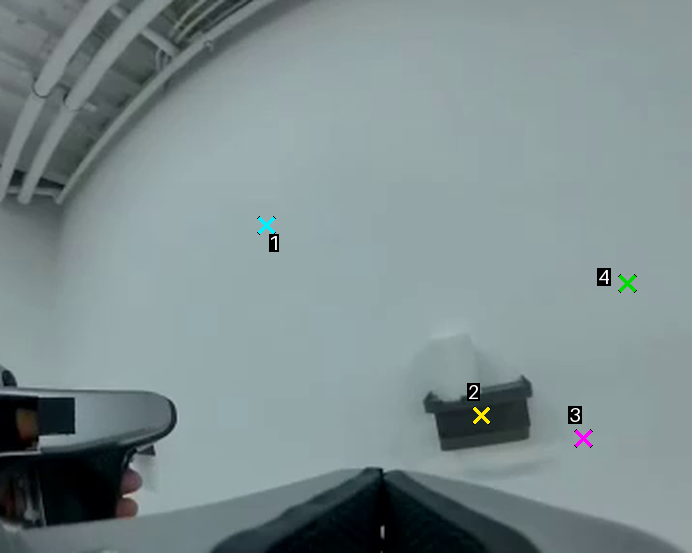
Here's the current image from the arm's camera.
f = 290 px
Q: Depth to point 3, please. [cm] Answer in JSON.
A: {"value_cm": 35.8}
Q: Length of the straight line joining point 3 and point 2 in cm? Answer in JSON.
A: {"value_cm": 20.5}
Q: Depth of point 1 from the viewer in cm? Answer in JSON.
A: {"value_cm": 74.2}
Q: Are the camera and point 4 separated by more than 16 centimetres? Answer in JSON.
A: {"value": true}
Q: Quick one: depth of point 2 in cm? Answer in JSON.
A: {"value_cm": 40.4}
